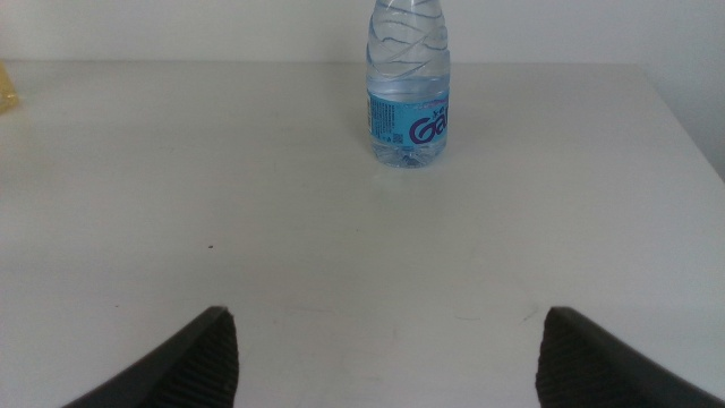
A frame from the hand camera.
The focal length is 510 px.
Query: Tell me the gap between the fingertips and the bottle at (409,56). Roughly is fine. Tell me briefly.
Result: About 30cm from the bottle at (409,56).
